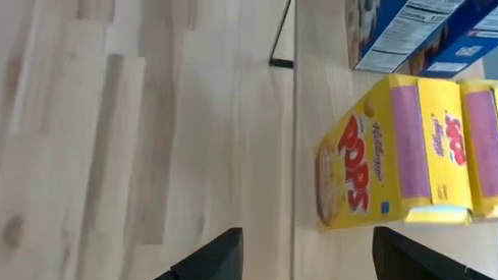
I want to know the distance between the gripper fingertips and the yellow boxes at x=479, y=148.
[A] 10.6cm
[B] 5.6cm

A

